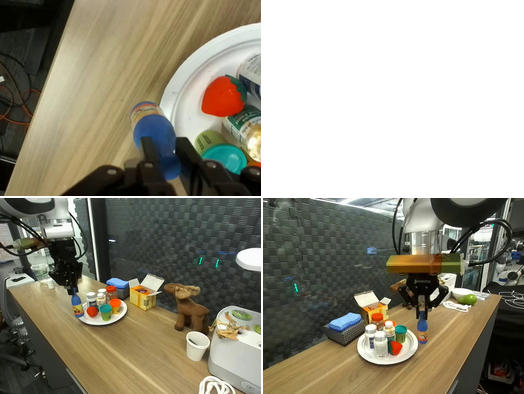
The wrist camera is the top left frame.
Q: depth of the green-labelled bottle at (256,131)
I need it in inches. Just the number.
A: 9.8
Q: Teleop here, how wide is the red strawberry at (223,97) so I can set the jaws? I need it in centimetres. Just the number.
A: 4.1
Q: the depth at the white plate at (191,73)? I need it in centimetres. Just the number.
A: 28.3
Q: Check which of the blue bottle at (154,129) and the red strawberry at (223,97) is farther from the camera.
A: red strawberry
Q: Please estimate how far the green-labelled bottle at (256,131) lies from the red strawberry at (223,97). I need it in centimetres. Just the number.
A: 4.7
